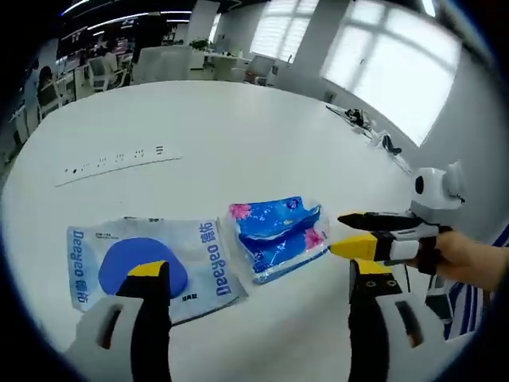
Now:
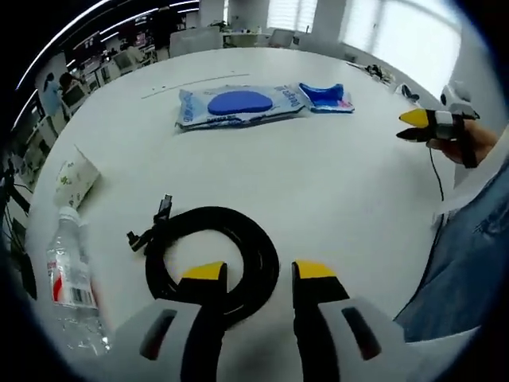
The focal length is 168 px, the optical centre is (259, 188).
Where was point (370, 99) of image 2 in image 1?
[353, 188]
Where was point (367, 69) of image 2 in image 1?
[347, 114]
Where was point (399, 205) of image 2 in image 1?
out of view
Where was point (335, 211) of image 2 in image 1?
out of view
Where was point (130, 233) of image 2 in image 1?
out of view
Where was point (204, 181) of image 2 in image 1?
out of view
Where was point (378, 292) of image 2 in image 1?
out of view
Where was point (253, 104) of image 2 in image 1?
hidden
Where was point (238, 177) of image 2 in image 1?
out of view
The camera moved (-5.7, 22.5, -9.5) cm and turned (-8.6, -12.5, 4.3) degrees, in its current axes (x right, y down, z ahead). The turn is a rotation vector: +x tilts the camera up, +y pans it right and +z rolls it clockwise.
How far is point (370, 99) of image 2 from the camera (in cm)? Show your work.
In image 1: (353, 188)
Lens distortion: too large to triangulate
Depth by eye ≈ 40.9 cm
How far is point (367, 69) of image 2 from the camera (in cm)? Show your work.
In image 1: (347, 114)
Lens distortion: too large to triangulate
Depth by eye ≈ 93.1 cm
